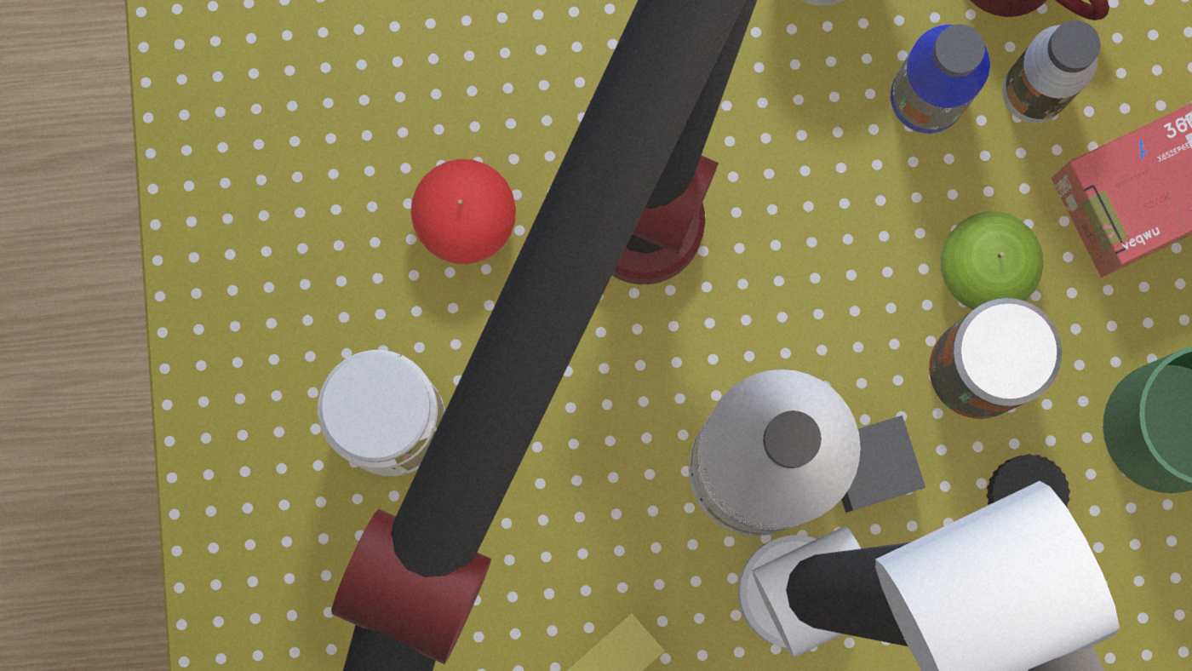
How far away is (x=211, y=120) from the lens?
1.65 m

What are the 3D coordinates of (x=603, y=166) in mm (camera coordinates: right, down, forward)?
(3, -81, 1191)

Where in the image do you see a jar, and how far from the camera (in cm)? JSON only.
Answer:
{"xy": [380, 412], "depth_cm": 149.3}

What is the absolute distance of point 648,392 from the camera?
162.7 centimetres

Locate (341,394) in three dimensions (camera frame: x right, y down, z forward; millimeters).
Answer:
(-153, 36, 1494)

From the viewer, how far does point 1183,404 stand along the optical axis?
1.62 m

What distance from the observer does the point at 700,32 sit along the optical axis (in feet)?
3.82

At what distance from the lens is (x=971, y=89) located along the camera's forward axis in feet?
5.05

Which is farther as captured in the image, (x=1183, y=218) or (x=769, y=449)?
(x=1183, y=218)

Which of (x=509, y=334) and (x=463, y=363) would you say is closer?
(x=509, y=334)

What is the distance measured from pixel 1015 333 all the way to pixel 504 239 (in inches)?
13.12

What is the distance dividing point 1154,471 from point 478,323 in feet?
1.46

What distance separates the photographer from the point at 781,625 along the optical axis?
1.40 m

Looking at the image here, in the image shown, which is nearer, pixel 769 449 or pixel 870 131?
pixel 769 449

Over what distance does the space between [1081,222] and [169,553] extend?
0.63m

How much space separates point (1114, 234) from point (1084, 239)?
60 millimetres

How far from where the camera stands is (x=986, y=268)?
1.58 m

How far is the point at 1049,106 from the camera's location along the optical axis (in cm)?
159.0
